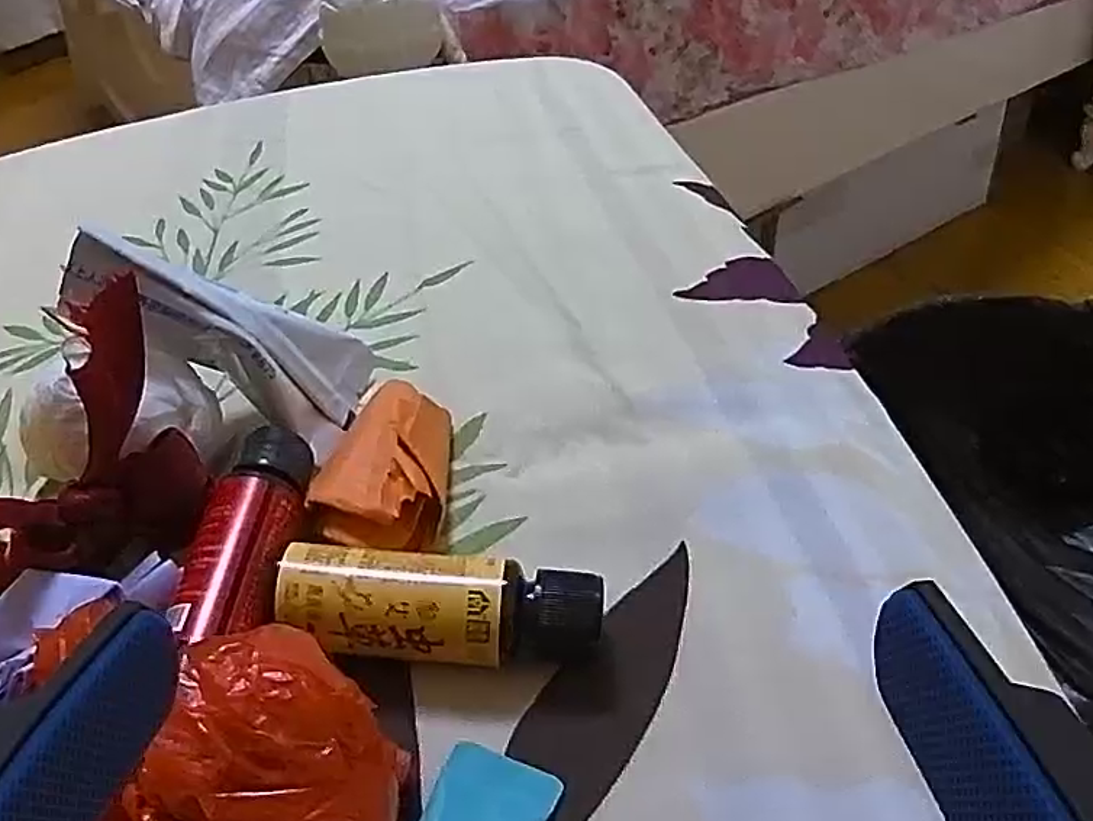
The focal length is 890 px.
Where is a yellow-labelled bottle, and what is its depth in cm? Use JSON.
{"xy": [431, 605], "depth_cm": 17.6}
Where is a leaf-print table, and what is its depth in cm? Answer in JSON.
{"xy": [655, 311], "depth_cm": 28.5}
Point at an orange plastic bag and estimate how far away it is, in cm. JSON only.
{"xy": [258, 766], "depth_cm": 13.0}
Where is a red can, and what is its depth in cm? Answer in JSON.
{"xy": [235, 527], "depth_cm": 19.1}
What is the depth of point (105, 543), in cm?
19.3
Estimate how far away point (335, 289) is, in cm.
29.9
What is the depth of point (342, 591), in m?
0.178
